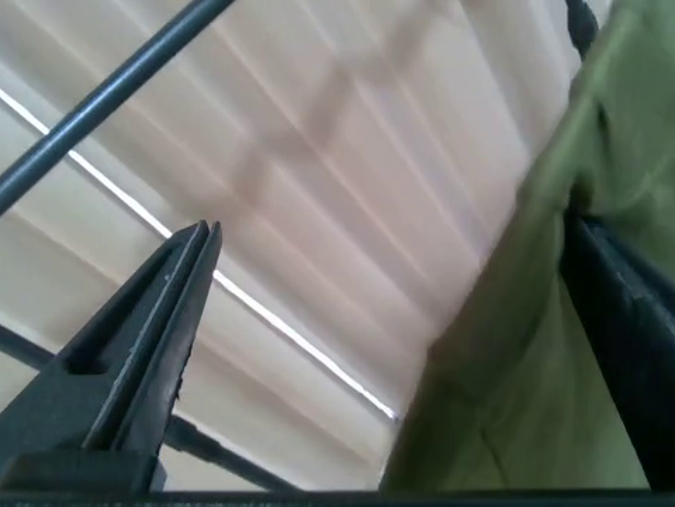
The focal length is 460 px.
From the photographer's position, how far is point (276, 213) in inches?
30.06

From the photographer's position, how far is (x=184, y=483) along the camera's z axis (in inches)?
34.77

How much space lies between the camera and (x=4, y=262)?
632mm

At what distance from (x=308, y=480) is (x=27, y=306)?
66.6cm

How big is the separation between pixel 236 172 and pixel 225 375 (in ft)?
1.26

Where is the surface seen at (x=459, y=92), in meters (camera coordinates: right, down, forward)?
(0.224, -0.296, 0.824)

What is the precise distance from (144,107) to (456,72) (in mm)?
523

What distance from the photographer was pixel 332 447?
1.04 meters

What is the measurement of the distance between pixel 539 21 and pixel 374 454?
1.00 meters

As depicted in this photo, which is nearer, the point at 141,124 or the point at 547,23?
the point at 141,124

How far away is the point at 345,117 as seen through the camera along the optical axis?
29.27 inches

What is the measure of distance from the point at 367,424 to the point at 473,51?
2.622ft

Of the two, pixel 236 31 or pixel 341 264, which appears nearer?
pixel 236 31

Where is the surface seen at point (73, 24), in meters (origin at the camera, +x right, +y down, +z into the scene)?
(-0.324, -0.282, 0.568)

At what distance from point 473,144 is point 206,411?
70.7cm

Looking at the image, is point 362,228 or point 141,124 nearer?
point 141,124

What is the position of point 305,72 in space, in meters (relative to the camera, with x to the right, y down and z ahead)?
(-0.047, -0.275, 0.691)

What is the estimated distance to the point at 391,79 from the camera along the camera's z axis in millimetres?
757

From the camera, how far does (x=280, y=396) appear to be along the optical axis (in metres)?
0.93

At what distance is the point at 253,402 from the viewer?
899 millimetres

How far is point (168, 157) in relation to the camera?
664mm
